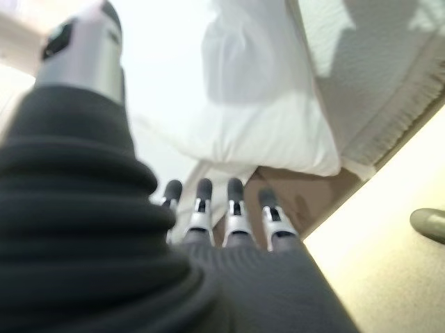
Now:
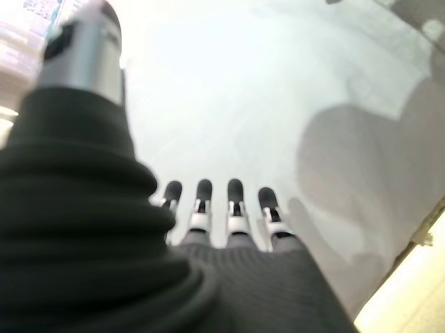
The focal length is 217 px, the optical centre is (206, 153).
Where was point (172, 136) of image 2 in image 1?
[141, 71]
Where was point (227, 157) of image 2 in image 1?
[191, 91]
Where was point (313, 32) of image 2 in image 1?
out of view
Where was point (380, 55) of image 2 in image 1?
out of view
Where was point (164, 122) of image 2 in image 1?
[134, 56]
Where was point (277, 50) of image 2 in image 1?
out of view
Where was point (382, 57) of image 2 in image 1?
out of view
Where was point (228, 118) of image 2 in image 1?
[195, 50]
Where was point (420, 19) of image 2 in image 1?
out of view
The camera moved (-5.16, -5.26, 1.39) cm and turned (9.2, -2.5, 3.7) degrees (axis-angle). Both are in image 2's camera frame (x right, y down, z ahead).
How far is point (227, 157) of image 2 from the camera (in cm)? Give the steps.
Same point in image 1: (191, 91)
Lens distortion: small
With the camera's turn undone = (191, 91) rotated by (-9.2, 2.5, -3.7) degrees = (198, 128)
Disparity in x = 198 - 227 = -29 px
Pixels from centre = 198 - 206 = -8 px
Depth = (focal length · move right - pixels from centre · move ahead) / disparity = (217 · (-5.16) - (-8) · 1.39) / (-29) = (-1119.72 - (-11.12)) / (-29) = -1108.6 / (-29) = 38.2 cm
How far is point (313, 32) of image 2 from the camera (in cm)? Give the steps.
Same point in image 1: out of view, so can't triangulate
Depth by eye ≈ 34.3 cm
